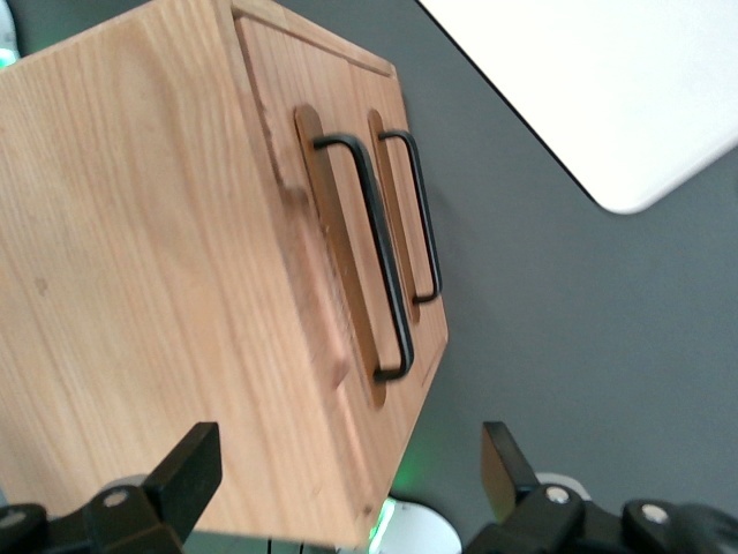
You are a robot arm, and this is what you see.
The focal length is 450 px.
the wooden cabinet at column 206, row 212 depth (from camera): 25cm.
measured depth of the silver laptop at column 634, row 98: 44cm.
